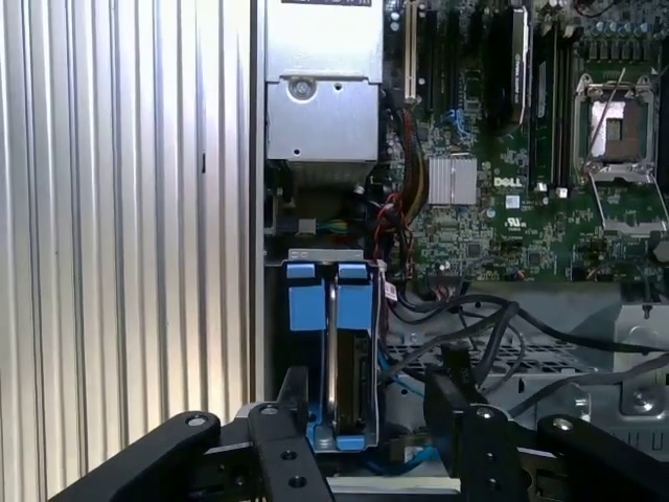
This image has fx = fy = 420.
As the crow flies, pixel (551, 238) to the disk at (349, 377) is 252 millimetres.
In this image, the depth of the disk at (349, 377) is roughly 252 millimetres.
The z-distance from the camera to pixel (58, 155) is 383 millimetres.
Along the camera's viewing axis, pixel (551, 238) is 386 millimetres out.
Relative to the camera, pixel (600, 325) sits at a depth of 322 millimetres.
